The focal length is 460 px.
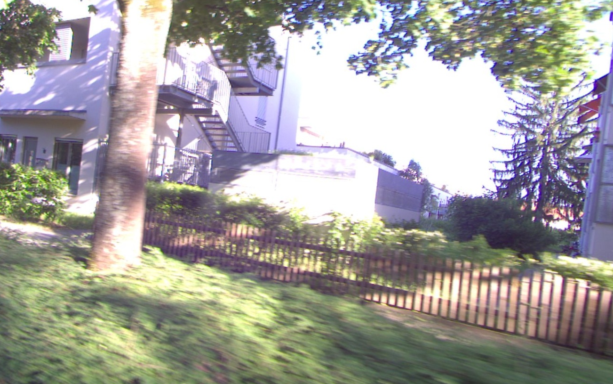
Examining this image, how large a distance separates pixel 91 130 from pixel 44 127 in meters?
2.82

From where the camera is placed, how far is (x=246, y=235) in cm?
849

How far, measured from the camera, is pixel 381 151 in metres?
52.6

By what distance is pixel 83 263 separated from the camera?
14.9ft

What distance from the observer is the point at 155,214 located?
9278 mm

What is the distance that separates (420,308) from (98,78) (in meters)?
13.6

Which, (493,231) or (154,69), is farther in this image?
(493,231)

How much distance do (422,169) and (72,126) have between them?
44629 mm

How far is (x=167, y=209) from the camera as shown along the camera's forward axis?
9240mm

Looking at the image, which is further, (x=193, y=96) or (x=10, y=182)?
(x=193, y=96)

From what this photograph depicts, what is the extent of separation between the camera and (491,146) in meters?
58.0

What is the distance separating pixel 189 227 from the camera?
870cm

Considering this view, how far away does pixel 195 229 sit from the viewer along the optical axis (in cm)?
866

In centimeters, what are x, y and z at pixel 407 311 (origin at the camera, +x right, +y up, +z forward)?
(142, -164, 672)

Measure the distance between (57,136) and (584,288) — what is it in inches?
662

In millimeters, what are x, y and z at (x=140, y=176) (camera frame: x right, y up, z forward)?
(-1586, 137, 4320)

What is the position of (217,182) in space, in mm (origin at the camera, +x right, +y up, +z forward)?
(-2585, 270, 13240)

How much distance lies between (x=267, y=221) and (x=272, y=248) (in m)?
0.73

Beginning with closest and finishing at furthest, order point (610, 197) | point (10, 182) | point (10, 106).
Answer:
point (10, 182) < point (610, 197) < point (10, 106)

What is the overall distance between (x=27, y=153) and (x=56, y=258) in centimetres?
1580

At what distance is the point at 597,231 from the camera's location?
522 inches

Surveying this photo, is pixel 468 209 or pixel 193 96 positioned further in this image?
pixel 468 209

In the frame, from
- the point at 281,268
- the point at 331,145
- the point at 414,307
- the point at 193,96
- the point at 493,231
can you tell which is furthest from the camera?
the point at 331,145
